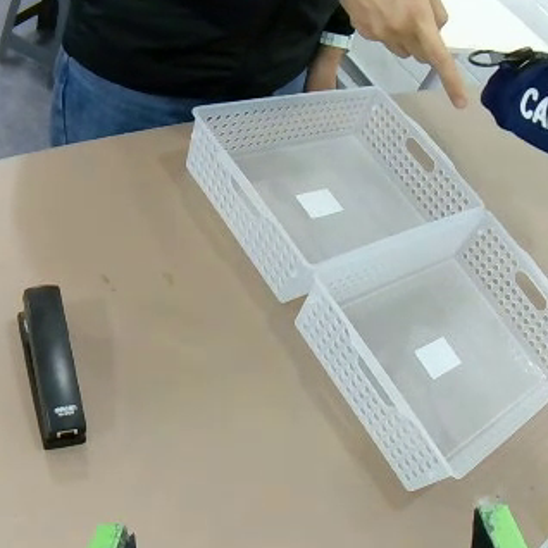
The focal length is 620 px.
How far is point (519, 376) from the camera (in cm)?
67.6
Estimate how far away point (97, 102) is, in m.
0.719
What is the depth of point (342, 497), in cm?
51.3
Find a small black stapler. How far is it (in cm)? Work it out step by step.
Position in the image: (42, 323)
Edge pixels: (35, 289), (66, 446)
Size in the image = sqrt((66 - 35)^2 + (446 - 289)^2) = 160 px
True size ≈ 11.8 cm
Depth = focal length * true size / size in the image = 620 * 11.8 / 160 = 45.7 cm
